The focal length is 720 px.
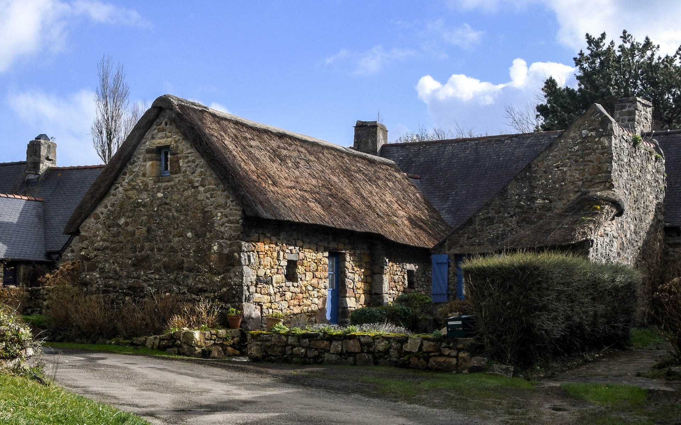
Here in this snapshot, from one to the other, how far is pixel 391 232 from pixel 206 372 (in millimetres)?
8077

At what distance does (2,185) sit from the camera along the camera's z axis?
2866 centimetres

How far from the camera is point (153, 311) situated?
14.9 m

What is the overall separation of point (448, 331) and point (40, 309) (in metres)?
10.3

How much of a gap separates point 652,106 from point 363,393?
58.7 ft

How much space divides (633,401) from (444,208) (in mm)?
13570

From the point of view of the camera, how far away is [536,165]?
18.2 m

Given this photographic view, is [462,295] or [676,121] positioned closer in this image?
[462,295]

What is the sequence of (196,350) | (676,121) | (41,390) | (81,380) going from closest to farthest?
1. (41,390)
2. (81,380)
3. (196,350)
4. (676,121)

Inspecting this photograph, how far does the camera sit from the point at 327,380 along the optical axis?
10.5m

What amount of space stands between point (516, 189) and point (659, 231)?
4456mm

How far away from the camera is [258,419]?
7.46 metres

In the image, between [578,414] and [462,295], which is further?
[462,295]

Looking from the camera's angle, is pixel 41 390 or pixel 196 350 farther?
pixel 196 350

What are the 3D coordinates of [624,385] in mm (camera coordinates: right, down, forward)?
(3929, 2392, 9992)

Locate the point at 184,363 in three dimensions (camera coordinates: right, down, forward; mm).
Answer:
(-2634, 2541, 12188)

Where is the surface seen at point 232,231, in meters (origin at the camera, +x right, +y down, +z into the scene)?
(-2.20, 0.39, 14.80)

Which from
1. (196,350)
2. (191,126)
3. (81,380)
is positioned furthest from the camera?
(191,126)

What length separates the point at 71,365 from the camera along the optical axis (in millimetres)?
11039

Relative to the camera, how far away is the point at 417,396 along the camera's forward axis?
30.4 feet

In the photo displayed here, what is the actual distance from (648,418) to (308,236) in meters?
9.45

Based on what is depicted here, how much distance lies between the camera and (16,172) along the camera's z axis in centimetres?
2870

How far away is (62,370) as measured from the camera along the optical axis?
33.8ft
